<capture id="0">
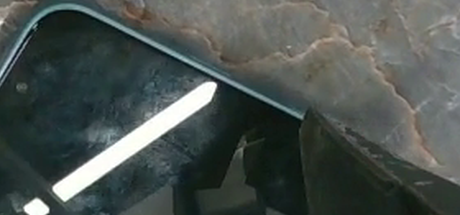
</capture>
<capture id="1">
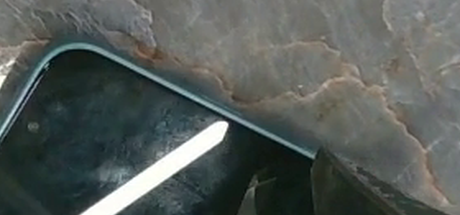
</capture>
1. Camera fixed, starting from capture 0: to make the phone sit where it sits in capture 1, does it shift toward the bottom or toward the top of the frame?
toward the bottom
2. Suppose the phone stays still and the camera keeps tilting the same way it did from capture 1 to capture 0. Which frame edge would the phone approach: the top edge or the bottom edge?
the top edge
